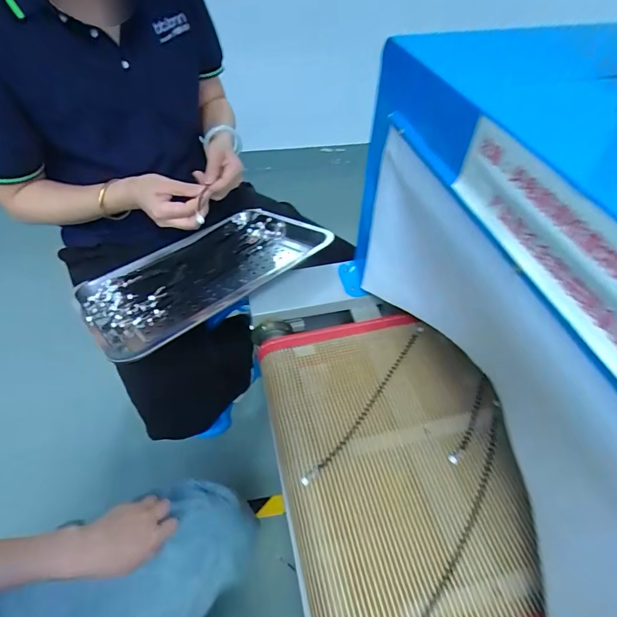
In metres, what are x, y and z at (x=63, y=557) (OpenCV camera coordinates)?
(-0.239, 0.243, 0.372)

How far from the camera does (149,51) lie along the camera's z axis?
72.2 cm

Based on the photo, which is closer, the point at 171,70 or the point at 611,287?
the point at 611,287

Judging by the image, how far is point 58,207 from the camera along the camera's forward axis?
2.107ft

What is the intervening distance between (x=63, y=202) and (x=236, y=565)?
2.054 ft

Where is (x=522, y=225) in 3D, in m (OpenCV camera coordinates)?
(0.147, -0.057, 0.262)

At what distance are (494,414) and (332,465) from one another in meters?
0.218

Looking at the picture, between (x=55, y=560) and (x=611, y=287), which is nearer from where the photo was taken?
(x=611, y=287)

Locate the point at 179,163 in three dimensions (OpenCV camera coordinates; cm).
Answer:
(-26.5, -29.8, 78.3)

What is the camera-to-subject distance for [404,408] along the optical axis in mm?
495

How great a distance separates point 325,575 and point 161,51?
0.878 metres

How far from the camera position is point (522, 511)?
0.416 meters

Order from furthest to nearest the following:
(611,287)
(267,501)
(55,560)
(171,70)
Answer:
(267,501), (171,70), (55,560), (611,287)

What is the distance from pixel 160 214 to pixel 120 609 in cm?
50.4

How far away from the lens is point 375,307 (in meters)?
0.628

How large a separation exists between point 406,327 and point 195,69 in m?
0.693

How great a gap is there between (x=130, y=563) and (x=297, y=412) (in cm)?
24.1

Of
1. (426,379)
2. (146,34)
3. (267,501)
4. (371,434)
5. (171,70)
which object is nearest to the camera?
(371,434)

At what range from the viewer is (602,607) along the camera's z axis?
28.3 cm

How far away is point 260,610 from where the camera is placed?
0.806 metres

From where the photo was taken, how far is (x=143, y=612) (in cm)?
43.9

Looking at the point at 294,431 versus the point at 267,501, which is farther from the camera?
the point at 267,501

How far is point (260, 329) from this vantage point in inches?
22.99
